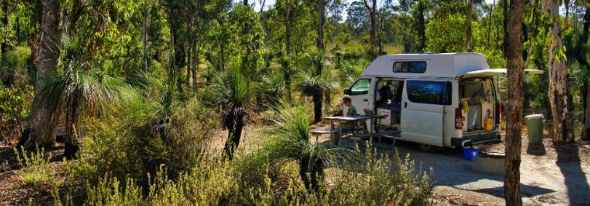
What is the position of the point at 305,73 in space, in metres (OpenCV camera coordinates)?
(0.35, -0.95, 16.47)

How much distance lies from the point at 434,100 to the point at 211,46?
21261mm

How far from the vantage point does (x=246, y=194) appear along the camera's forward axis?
626 centimetres

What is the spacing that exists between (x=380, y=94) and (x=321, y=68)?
15.3 ft

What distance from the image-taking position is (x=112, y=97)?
336 inches

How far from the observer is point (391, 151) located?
11.4 meters

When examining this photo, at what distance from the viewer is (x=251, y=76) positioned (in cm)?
894

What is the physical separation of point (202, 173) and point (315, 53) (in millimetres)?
11593

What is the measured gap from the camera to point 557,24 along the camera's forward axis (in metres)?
11.6

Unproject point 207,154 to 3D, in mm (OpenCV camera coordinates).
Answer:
(-1218, 720, 7066)

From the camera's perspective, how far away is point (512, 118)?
5.39 metres

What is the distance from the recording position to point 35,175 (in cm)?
759

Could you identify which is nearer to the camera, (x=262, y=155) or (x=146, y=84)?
(x=262, y=155)

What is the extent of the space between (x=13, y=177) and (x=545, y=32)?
7.97 m

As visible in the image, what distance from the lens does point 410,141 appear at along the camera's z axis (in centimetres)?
1168

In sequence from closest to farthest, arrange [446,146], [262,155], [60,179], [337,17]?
1. [262,155]
2. [60,179]
3. [446,146]
4. [337,17]

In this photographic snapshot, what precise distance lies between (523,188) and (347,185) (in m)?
3.64

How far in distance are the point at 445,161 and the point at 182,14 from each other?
68.5 ft

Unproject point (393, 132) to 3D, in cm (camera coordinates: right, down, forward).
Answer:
(217, 64, 1120)

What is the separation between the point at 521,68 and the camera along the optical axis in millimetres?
5379

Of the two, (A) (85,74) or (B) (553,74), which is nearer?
(A) (85,74)

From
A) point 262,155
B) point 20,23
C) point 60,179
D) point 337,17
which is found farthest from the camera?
point 337,17

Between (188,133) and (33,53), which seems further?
(33,53)
